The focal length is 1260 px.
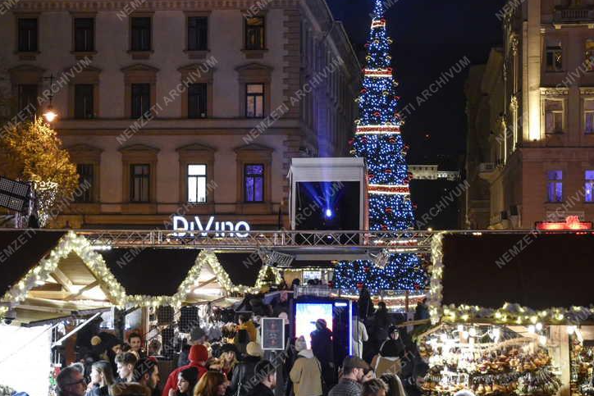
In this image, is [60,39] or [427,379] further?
[60,39]

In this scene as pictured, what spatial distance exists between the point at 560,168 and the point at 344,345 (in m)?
31.2

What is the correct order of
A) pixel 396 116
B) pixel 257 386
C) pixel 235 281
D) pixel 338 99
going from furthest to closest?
pixel 338 99 > pixel 396 116 > pixel 235 281 > pixel 257 386

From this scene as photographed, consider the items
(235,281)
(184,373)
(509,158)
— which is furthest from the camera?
(509,158)

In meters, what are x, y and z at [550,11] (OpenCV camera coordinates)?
(11.15, -8.21, 55.40)

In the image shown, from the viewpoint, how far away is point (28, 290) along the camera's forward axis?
48.5 feet

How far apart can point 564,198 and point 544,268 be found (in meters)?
40.6

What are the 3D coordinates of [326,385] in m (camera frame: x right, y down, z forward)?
(0.54, 3.41, 22.89)

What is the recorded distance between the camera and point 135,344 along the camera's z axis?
18.7 metres

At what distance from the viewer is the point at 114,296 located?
57.3ft

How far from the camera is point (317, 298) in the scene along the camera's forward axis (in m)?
25.7

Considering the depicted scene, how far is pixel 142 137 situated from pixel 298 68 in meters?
7.35

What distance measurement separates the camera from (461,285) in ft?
48.9

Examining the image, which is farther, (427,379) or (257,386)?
(427,379)

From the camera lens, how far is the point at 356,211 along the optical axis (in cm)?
3510

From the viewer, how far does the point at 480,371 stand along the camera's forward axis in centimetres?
1530

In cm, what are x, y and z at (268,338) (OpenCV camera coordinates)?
(-47, 234, 2094)

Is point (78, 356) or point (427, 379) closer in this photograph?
point (427, 379)

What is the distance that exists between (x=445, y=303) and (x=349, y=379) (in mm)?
1444

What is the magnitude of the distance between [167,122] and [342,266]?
1197cm

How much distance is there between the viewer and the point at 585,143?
54799 millimetres

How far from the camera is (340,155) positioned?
7843 cm

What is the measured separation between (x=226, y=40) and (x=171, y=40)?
7.88ft
